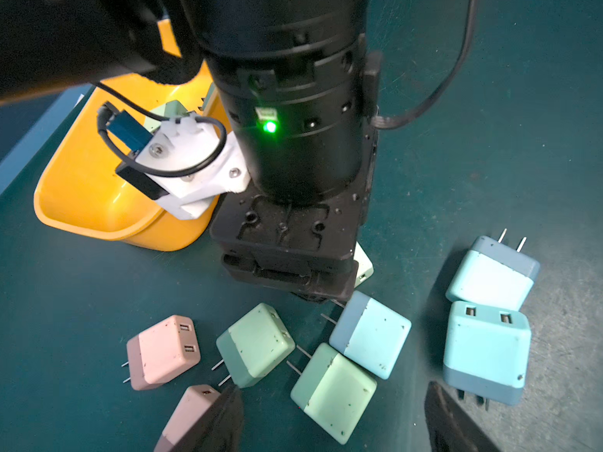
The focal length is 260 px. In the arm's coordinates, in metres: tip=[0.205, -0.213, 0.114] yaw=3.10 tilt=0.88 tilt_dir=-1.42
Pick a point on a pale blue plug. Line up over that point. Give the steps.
Pale blue plug: at (372, 336)
Spot straight below the gripper: (361, 366)
Gap right in the picture ≈ 0.008 m
Gap up in the picture ≈ 0.017 m
Picture right, in the arm's axes = (cos(yaw), sin(yaw)) = (cos(3.10), sin(3.10)) = (-0.999, 0.042)
Picture up, in the arm's axes = (-sin(yaw), cos(yaw)) = (-0.042, -0.999)
Move = gap right * picture right + gap up * picture up = 0.008 * (-0.999, 0.042) + 0.017 * (-0.042, -0.999) = (-0.009, -0.017) m
New position = tip + move = (0.205, -0.213) + (-0.009, -0.017) = (0.196, -0.230) m
Length of the move = sqrt((-0.009)^2 + (-0.017)^2) = 0.019 m
Lined up before the move (within 0.02 m)? 0.019 < 0.02, so yes
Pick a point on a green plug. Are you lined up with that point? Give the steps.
Green plug: at (256, 344)
Spot straight below the gripper: (361, 366)
Gap right in the picture ≈ -0.074 m
Gap up in the picture ≈ 0.013 m
Picture right, in the arm's axes = (cos(yaw), sin(yaw)) = (cos(3.10), sin(3.10)) = (-0.999, 0.042)
Picture up, in the arm's axes = (-sin(yaw), cos(yaw)) = (-0.042, -0.999)
Move = gap right * picture right + gap up * picture up = -0.074 * (-0.999, 0.042) + 0.013 * (-0.042, -0.999) = (0.073, -0.016) m
New position = tip + move = (0.205, -0.213) + (0.073, -0.016) = (0.278, -0.229) m
Length of the move = sqrt(0.073^2 + (-0.016)^2) = 0.075 m
Lined up (within 0.02 m)? 0.075 >= 0.02, so no
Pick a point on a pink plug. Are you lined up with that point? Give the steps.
Pink plug: at (163, 352)
Spot straight below the gripper: (361, 366)
Gap right in the picture ≈ -0.149 m
Gap up in the picture ≈ 0.009 m
Picture right, in the arm's axes = (cos(yaw), sin(yaw)) = (cos(3.10), sin(3.10)) = (-0.999, 0.042)
Picture up, in the arm's axes = (-sin(yaw), cos(yaw)) = (-0.042, -0.999)
Move = gap right * picture right + gap up * picture up = -0.149 * (-0.999, 0.042) + 0.009 * (-0.042, -0.999) = (0.148, -0.015) m
New position = tip + move = (0.205, -0.213) + (0.148, -0.015) = (0.353, -0.228) m
Length of the move = sqrt(0.148^2 + (-0.015)^2) = 0.149 m
Lined up (within 0.02 m)? 0.149 >= 0.02, so no
